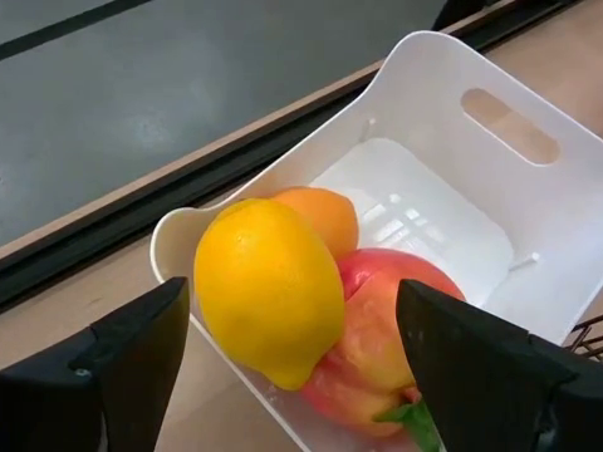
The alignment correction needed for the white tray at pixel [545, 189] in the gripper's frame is 6.0 inches right and 0.1 inches up.
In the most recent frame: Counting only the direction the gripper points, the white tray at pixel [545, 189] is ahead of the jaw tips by 4.7 inches.
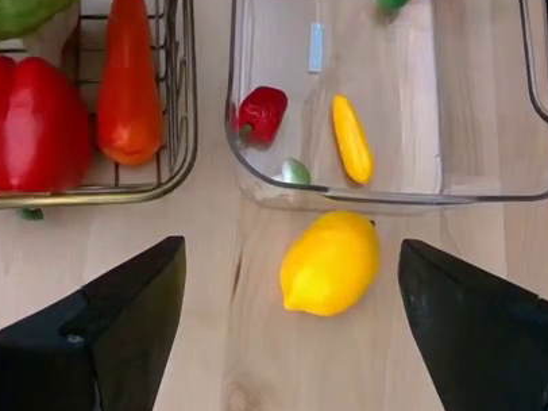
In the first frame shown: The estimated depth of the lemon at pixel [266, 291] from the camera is 5.2 inches.
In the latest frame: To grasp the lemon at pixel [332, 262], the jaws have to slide right.
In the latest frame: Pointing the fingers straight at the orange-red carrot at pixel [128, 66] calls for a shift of 3.2 inches left and 1.3 inches up.
